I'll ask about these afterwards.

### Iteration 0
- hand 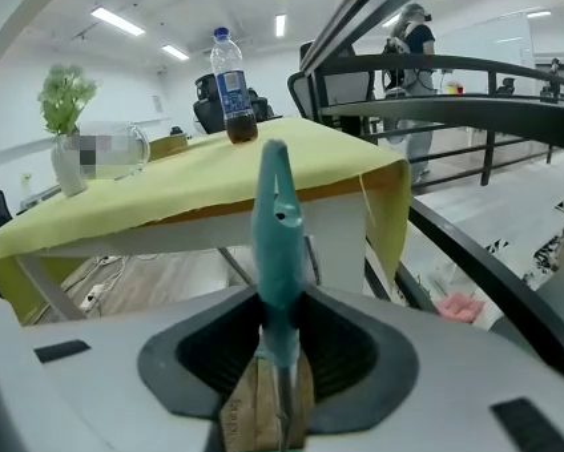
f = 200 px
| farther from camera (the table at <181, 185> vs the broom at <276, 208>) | the table |
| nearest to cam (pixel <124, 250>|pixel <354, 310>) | pixel <354, 310> |

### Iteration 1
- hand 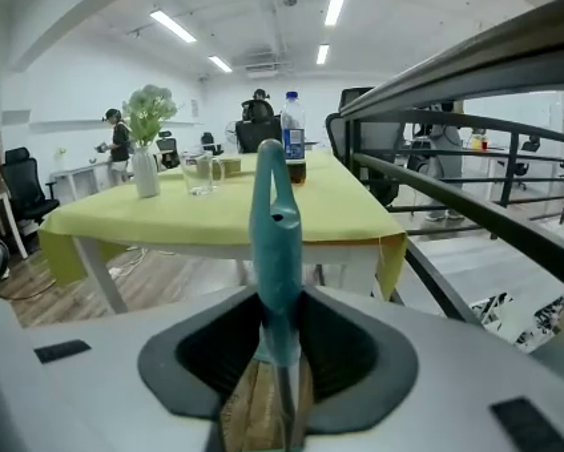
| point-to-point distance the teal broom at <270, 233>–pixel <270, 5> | 4351 millimeters |
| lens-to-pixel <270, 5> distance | 2243 millimeters |
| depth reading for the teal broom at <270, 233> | 86 millimeters |
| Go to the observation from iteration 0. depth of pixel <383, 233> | 189 millimeters |
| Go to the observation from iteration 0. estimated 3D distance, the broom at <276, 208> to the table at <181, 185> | 136 millimeters |
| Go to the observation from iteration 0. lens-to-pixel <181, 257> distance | 1400 millimeters |
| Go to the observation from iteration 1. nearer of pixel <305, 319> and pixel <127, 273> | pixel <305, 319> |
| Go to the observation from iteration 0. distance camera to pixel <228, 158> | 247 millimeters |
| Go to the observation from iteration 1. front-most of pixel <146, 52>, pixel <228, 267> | pixel <228, 267> |
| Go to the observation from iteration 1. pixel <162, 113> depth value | 426 millimeters |
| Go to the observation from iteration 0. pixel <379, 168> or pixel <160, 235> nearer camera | pixel <379, 168> |
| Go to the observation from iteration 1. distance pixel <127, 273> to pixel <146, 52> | 4723 millimeters |
